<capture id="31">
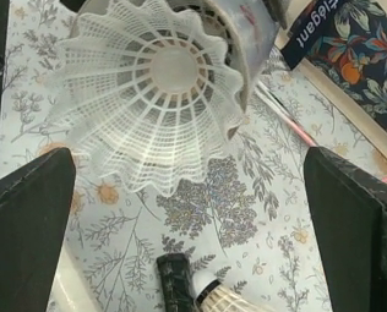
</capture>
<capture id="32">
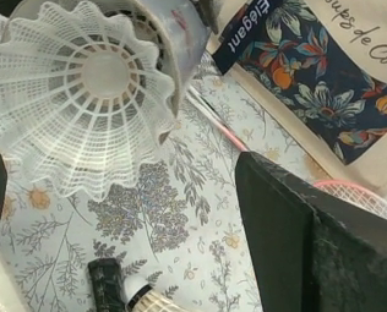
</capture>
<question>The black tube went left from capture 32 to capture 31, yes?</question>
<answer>No.</answer>
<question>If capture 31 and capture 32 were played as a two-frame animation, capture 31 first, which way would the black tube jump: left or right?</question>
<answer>Left.</answer>
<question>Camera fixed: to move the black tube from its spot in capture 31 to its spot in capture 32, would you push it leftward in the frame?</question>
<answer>Yes.</answer>
